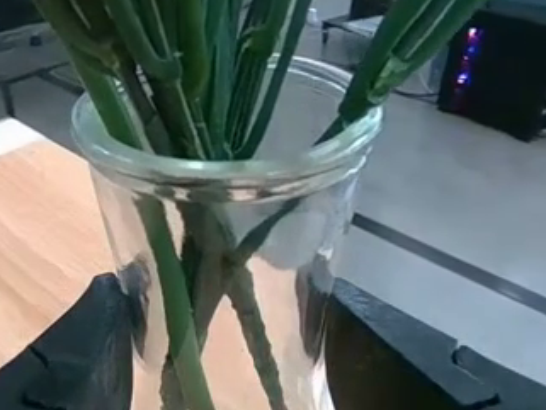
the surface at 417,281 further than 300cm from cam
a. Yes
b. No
b.
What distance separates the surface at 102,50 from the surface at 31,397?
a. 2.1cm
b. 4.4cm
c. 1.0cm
b.
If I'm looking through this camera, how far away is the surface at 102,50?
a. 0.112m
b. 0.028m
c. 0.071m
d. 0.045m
c.
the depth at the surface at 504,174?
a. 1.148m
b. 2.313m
b.
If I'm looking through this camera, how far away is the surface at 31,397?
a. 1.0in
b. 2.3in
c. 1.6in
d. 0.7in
b.
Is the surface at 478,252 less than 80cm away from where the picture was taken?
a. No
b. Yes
a.
